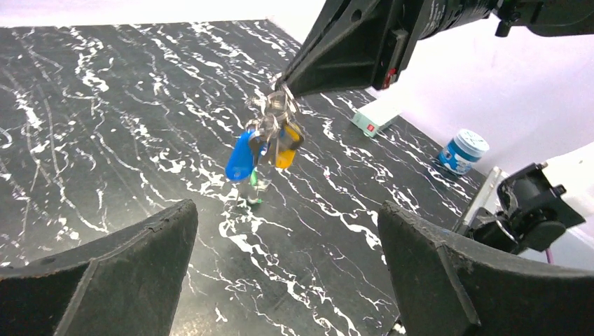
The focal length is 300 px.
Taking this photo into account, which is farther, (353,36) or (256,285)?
(256,285)

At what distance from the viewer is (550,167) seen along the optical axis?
1.263 feet

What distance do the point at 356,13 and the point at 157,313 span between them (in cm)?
21.2

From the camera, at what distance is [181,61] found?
0.57 meters

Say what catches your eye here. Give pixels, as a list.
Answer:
- thin silver keyring (277, 105)

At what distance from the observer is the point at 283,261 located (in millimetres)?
351

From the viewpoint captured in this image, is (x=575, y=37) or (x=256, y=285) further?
(x=575, y=37)

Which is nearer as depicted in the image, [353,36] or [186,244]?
[186,244]

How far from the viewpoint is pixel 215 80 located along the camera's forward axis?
565mm

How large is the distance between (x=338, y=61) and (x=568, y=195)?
340 millimetres

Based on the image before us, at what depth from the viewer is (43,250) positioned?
0.28m

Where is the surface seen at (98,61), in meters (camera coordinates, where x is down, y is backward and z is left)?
(-0.181, -0.494, 0.318)

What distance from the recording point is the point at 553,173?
0.38 m

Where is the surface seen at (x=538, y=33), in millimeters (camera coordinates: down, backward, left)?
(-114, -249, -206)

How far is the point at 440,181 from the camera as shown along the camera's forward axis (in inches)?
22.73

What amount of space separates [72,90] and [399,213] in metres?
0.49

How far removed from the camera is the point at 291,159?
0.828ft

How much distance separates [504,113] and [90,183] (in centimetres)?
74.0
